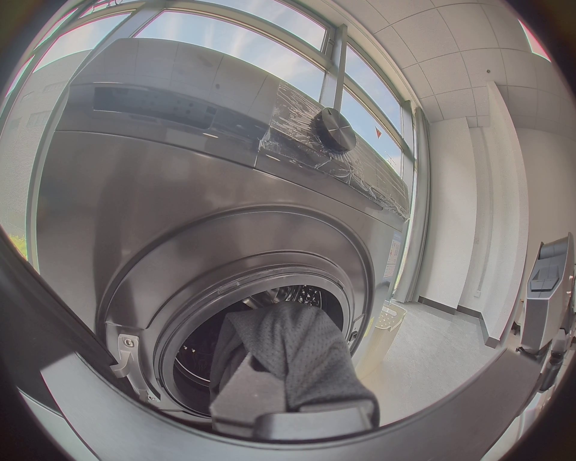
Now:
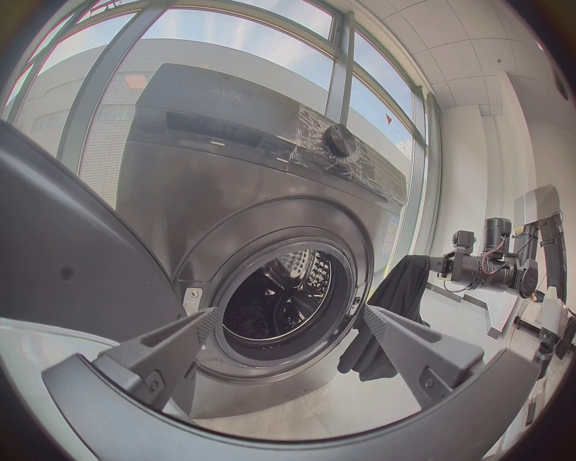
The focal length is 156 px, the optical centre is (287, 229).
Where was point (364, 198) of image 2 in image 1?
[364, 211]
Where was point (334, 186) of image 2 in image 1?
[327, 193]
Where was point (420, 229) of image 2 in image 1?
[410, 243]
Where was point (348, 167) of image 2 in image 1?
[346, 168]
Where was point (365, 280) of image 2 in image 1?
[363, 311]
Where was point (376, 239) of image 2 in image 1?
[377, 262]
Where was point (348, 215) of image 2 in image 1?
[345, 233]
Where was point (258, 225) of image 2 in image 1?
[208, 251]
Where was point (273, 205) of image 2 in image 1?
[231, 219]
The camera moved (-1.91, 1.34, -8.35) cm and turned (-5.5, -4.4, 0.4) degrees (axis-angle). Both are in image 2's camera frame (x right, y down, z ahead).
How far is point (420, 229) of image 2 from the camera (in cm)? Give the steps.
In image 1: (410, 243)
Lens distortion: too large to triangulate
Depth ≈ 161.5 cm
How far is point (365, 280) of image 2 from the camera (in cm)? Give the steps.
In image 1: (363, 311)
Lens distortion: too large to triangulate
Depth ≈ 37.9 cm
